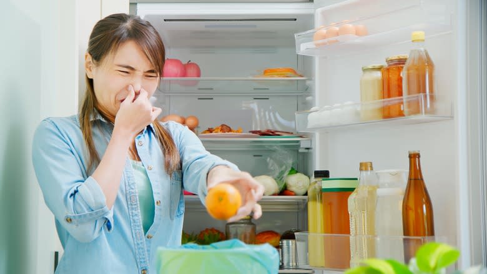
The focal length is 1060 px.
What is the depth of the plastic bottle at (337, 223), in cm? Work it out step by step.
Opposite edges: (342, 178), (342, 268)
Real span ≈ 25.4 cm
Span in pixels = 268 - 178 = 90 px
Distance = focal length × real span / span in pixels = 1060 × 25.4 / 90 = 299.2 cm
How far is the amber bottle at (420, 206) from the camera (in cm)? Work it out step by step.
Opposite edges: (409, 151), (414, 254)
Real span ≈ 27.0 cm
Span in pixels = √((414 - 409)² + (254 - 151)²) = 103 px
Distance = focal length × real span / span in pixels = 1060 × 27.0 / 103 = 277.9 cm
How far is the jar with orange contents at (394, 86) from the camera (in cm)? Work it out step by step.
Opposite edges: (395, 56), (391, 117)
Real span ≈ 16.9 cm
Span in pixels = √((395 - 391)² + (117 - 56)²) = 61 px
Distance = focal length × real span / span in pixels = 1060 × 16.9 / 61 = 293.7 cm
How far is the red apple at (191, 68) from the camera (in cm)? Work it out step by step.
Opposite edges: (190, 60), (190, 77)
Real span ≈ 6.1 cm
Span in pixels = 77 - 60 = 17 px
Distance = focal length × real span / span in pixels = 1060 × 6.1 / 17 = 380.4 cm
